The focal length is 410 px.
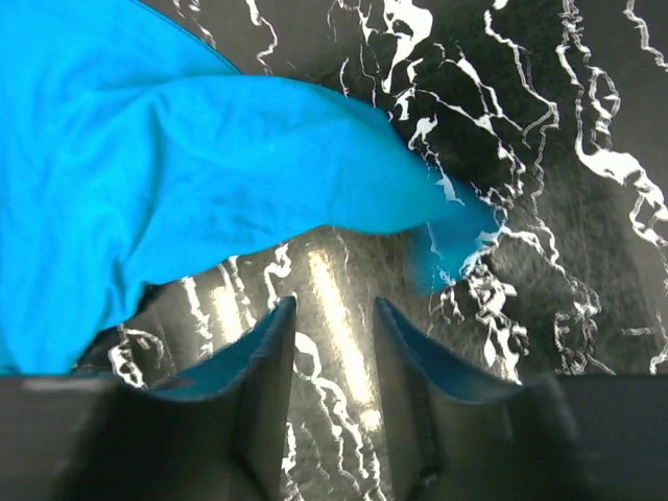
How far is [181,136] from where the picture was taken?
0.268m

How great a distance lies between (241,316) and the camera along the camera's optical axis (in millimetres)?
308

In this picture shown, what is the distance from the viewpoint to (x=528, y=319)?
24.5cm

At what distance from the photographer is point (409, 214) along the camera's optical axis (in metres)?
0.235

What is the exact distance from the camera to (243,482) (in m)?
0.072

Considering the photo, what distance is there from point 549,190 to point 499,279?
5.8 cm

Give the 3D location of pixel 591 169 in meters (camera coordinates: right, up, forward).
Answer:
(0.139, 0.047, 0.222)

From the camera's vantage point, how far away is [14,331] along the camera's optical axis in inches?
14.98

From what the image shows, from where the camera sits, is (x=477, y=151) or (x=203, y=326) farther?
(x=203, y=326)

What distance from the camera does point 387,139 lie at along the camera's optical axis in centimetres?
23.3

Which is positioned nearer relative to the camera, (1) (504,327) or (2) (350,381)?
(1) (504,327)

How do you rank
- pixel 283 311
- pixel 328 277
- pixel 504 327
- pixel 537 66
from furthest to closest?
pixel 328 277, pixel 504 327, pixel 537 66, pixel 283 311

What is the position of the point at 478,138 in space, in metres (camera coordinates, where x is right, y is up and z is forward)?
(0.082, 0.068, 0.237)

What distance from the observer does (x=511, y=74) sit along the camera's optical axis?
0.226m

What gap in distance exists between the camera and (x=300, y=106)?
0.239 metres

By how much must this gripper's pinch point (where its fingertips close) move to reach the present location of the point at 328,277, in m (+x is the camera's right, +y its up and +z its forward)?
(-0.005, 0.004, 0.132)

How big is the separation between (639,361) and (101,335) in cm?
40.1

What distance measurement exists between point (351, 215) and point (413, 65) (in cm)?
9.8

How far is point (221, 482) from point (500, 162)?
0.223m

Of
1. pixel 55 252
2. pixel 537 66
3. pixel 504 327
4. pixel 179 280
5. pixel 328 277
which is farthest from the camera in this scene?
pixel 55 252

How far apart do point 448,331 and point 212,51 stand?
24.5 cm

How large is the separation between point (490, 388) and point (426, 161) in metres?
0.194

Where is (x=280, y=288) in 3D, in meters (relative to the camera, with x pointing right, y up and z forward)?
(-0.042, -0.024, 0.294)

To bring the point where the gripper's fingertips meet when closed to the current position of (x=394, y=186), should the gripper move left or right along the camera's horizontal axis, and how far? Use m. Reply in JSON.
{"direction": "right", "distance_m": 0.033}

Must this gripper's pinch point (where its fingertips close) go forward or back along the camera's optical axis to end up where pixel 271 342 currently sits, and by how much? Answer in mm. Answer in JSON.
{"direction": "back", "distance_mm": 48}

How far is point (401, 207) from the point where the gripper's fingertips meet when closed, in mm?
103
